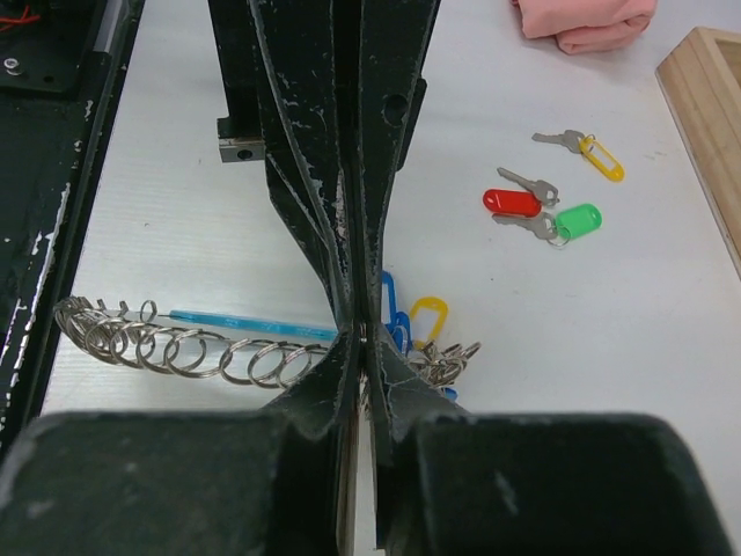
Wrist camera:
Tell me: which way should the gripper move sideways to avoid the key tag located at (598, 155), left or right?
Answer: Left.
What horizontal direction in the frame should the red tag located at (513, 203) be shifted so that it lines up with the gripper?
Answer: Left.
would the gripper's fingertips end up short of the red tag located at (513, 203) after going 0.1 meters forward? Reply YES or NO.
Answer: YES.
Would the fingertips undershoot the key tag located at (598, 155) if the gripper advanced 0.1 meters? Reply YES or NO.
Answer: YES.
